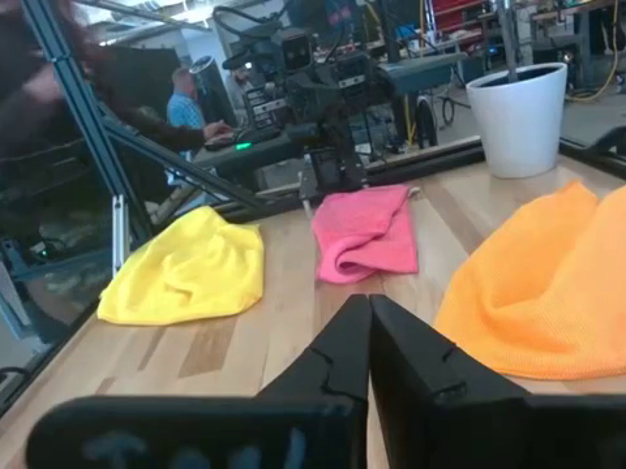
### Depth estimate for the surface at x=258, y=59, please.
approximately 63.4 cm

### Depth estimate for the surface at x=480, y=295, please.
approximately 34.3 cm

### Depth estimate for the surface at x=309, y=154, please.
approximately 73.5 cm

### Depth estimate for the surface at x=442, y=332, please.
approximately 33.7 cm

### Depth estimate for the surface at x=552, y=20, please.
approximately 471.6 cm

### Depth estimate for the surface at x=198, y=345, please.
approximately 44.2 cm

